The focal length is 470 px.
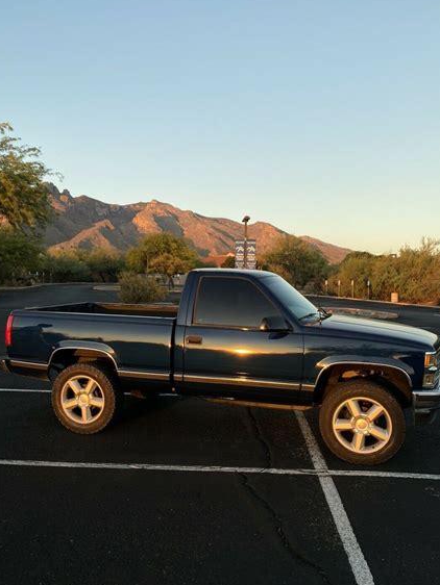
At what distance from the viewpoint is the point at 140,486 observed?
4.19m

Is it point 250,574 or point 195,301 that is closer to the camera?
point 250,574

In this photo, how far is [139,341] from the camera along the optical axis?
17.5 ft

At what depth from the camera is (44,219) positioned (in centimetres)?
2849

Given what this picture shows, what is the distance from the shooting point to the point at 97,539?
3.34 meters

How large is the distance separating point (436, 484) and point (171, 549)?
8.59 feet

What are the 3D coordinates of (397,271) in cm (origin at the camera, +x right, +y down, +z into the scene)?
(1321, -157, 3496)

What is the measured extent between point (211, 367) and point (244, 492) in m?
1.43

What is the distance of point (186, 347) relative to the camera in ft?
17.0

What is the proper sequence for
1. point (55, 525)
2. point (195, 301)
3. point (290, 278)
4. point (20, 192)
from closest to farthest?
point (55, 525) → point (195, 301) → point (20, 192) → point (290, 278)

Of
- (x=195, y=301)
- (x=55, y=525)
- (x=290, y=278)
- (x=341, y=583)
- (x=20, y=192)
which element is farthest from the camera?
(x=290, y=278)

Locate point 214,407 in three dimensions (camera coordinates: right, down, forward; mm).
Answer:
(-83, 1667, 6744)

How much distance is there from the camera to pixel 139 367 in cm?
536

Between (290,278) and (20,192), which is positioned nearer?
(20,192)

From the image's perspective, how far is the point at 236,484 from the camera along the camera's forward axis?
168 inches

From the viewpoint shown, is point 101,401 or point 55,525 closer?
point 55,525

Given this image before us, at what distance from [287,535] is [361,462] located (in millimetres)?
1634

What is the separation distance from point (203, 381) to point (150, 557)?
220 centimetres

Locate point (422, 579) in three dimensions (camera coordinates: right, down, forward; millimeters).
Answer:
(1305, 1849, 2977)

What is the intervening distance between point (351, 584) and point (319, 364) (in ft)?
7.33

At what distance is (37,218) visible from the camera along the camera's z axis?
91.6 ft

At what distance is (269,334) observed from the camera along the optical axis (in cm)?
500

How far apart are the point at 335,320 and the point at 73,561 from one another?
3654 mm
